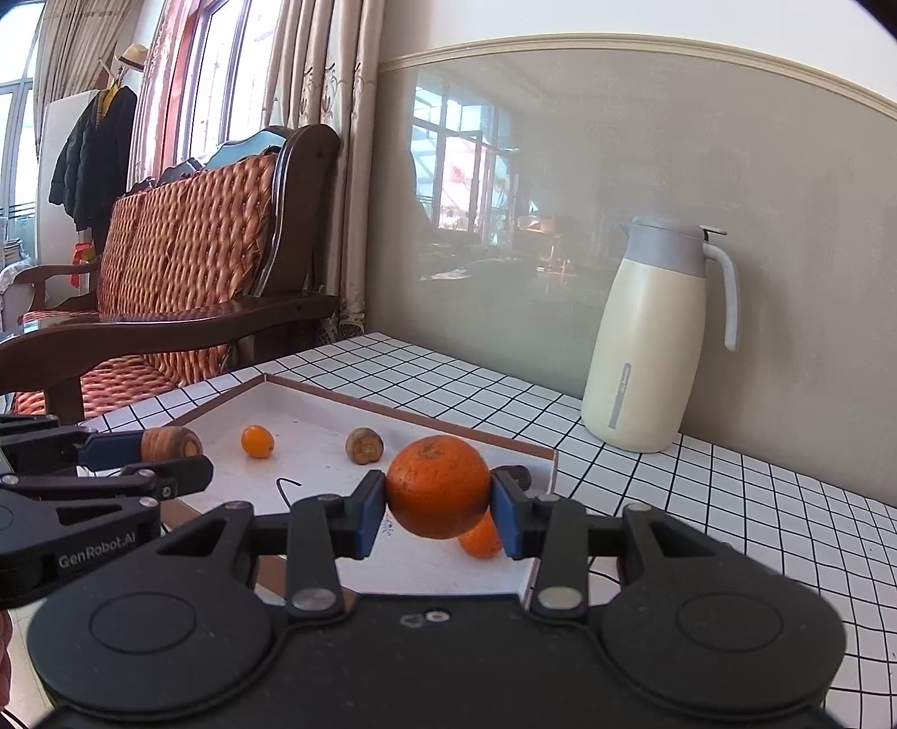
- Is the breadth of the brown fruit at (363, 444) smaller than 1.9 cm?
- Nope
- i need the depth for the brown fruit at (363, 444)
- Roughly 39.2 cm.
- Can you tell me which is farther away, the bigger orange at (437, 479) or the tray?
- It's the tray.
